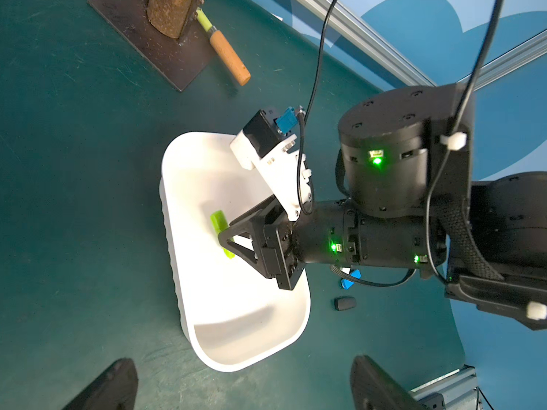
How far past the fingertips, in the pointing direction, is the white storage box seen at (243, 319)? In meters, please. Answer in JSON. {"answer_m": 0.163}
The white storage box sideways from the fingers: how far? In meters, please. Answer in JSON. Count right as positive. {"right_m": -0.003}
